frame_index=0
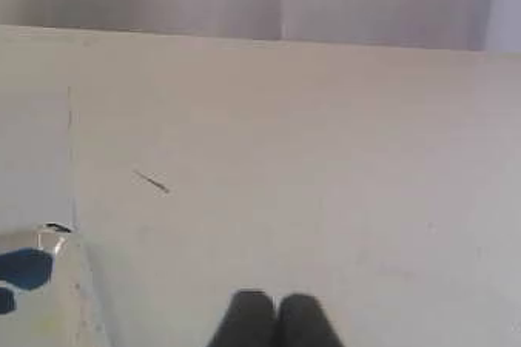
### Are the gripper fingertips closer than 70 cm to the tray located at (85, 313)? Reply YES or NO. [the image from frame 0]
YES

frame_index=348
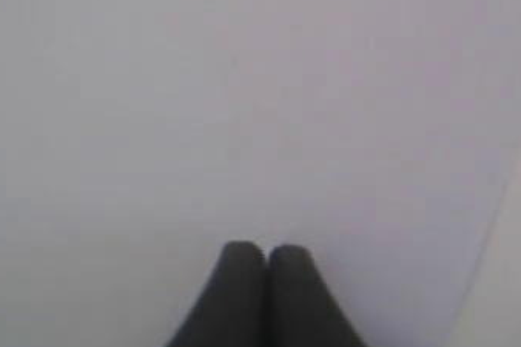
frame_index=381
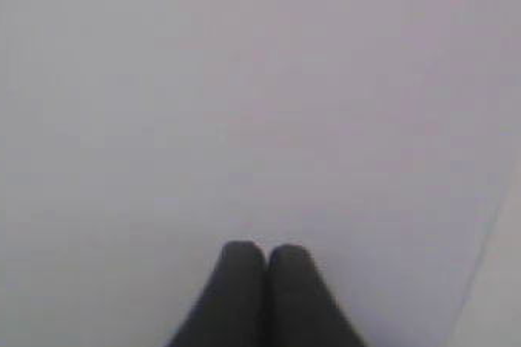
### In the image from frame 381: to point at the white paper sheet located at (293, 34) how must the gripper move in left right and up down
0.4 cm to the right and 4.1 cm up to line up with the white paper sheet located at (293, 34).

